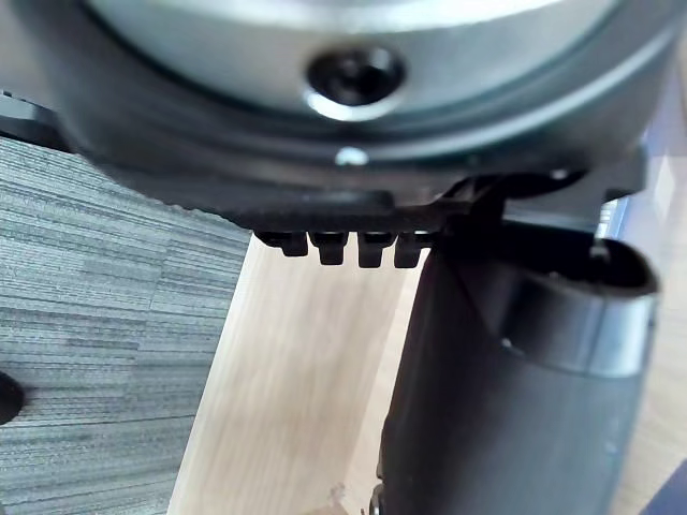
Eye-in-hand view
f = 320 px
**i need the depth for the spot at [162, 162]
(1) 2.1 inches (2) 3.2 inches**
(1)

**Depth check: which is nearer the camera, the spot at [578, 438] or the spot at [151, 292]?
(1) the spot at [578, 438] (2) the spot at [151, 292]**
(1)

**distance from the spot at [162, 162] to the spot at [626, 151]?
(1) 3.1 inches (2) 1.6 inches**
(1)

**Which is further off, the spot at [298, 388] or the spot at [626, 151]?
(1) the spot at [298, 388] (2) the spot at [626, 151]**
(1)

**Tell me how far it is between the spot at [76, 367] and the spot at [253, 181].
(1) 22.5 inches (2) 43.9 inches**
(1)

**Can you tell me which is farther away, the spot at [253, 181] or the spot at [76, 367]?
(1) the spot at [253, 181] (2) the spot at [76, 367]**
(2)

**What is the distance between the spot at [578, 438] and the spot at [151, 292], measured point to point?
(1) 14.7 inches (2) 22.4 inches**
(2)

